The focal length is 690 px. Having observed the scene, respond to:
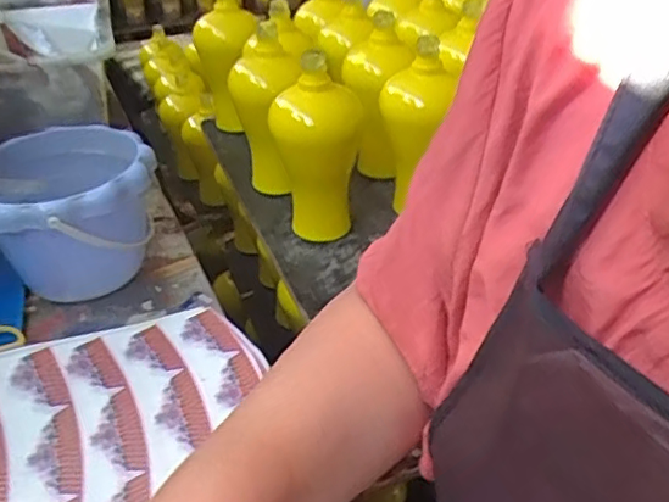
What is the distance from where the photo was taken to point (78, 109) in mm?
870

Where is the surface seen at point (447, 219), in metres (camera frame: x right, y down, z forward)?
(0.047, -0.013, 0.288)

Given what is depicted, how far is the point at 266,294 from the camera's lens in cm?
115.4

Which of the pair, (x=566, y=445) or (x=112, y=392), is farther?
(x=112, y=392)

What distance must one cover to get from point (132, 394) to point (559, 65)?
398 mm

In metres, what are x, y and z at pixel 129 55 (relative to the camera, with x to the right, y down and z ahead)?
(-0.772, -0.738, 2.598)

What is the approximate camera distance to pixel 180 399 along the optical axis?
506 millimetres

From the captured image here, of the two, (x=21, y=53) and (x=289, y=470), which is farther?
(x=21, y=53)

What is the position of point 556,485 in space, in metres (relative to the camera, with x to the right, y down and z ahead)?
(0.072, 0.076, 0.223)

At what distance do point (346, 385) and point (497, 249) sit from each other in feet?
0.38

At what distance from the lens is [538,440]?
0.23 metres

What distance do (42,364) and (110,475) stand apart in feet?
0.42

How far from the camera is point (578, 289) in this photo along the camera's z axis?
237 mm

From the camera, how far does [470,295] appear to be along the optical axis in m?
0.29

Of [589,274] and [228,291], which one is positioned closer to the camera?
[589,274]

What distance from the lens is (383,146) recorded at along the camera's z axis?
30.91 inches

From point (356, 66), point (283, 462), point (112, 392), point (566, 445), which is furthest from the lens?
point (356, 66)

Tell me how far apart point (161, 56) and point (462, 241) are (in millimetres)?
1749

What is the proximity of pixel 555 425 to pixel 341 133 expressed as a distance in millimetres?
546

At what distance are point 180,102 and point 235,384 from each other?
1.09 meters

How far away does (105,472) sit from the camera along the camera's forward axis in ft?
1.49

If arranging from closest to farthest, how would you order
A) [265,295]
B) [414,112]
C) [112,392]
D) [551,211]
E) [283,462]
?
[551,211] → [283,462] → [112,392] → [414,112] → [265,295]

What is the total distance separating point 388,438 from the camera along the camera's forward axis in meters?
0.36
